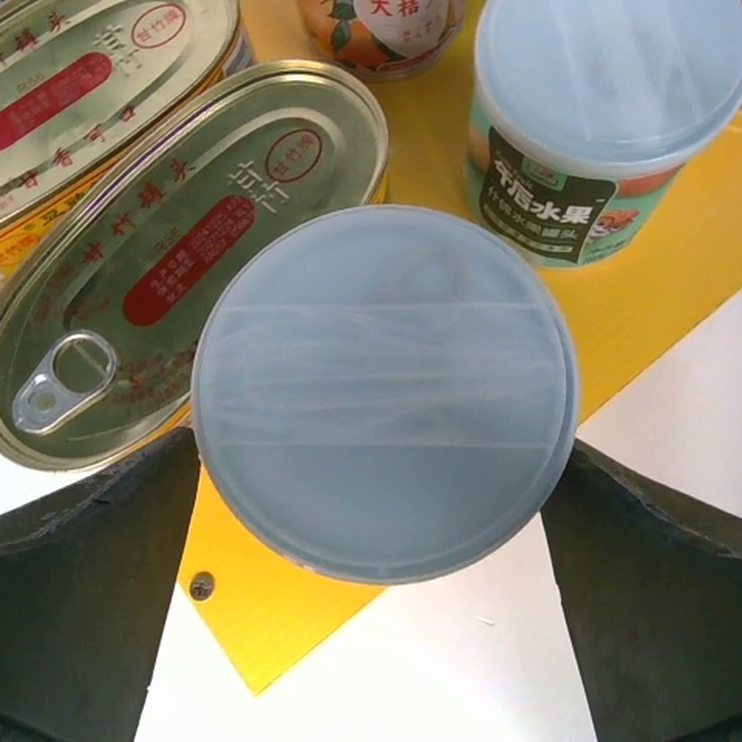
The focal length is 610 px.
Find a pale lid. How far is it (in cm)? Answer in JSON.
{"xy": [382, 394], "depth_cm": 11.7}
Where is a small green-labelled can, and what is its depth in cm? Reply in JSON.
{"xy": [600, 107], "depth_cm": 14.3}
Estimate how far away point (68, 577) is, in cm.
8.4
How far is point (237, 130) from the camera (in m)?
0.185
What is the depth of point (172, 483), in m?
0.128
